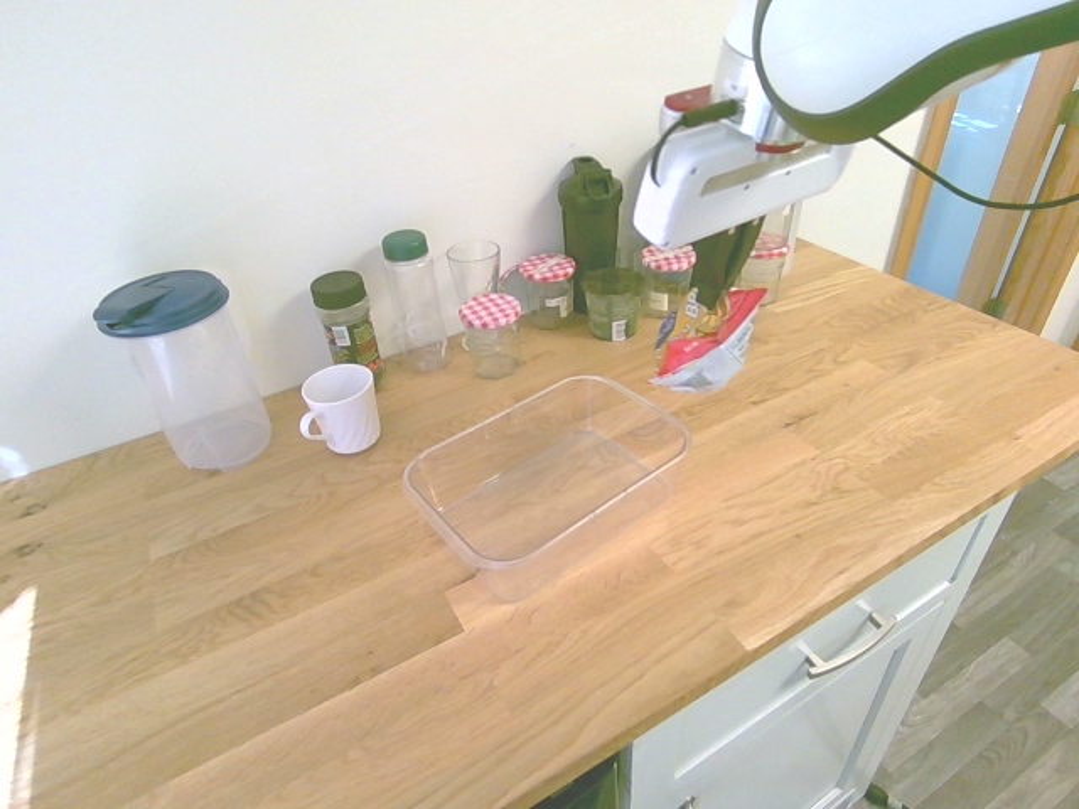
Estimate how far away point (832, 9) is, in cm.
30.5
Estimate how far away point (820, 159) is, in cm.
53.7
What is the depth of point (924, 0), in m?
0.28
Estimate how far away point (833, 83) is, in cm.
31.8
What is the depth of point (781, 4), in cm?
32.2
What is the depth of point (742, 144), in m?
0.47
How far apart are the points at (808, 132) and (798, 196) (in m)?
0.22
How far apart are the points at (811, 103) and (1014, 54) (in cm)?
8.2
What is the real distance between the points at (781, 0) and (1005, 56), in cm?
10.1
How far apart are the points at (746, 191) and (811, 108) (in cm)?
17.9
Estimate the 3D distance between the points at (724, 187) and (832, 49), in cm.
18.5
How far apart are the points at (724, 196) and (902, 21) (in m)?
0.21
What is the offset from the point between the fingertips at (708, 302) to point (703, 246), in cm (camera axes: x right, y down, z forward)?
-1.7, -4.0, -5.1
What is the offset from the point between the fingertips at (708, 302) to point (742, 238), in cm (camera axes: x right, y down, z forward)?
1.3, -4.4, -6.0
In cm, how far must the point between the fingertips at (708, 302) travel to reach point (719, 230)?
9.6
